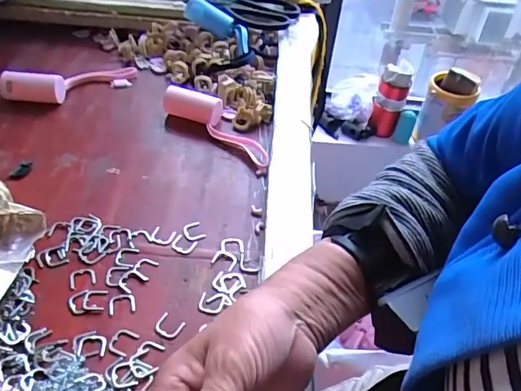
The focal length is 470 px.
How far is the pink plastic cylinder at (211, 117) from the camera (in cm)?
51.7
